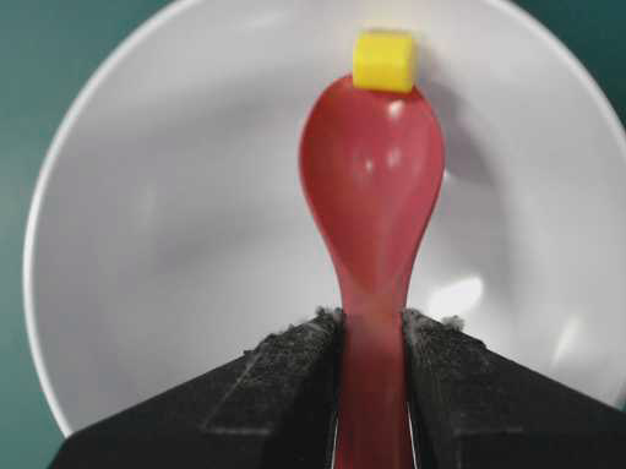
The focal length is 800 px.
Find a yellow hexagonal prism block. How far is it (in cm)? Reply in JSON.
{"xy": [386, 59], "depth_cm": 18.8}
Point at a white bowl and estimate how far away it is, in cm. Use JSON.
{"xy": [148, 245], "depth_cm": 22.2}
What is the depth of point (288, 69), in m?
0.219
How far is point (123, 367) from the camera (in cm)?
21.2
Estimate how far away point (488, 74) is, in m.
0.205
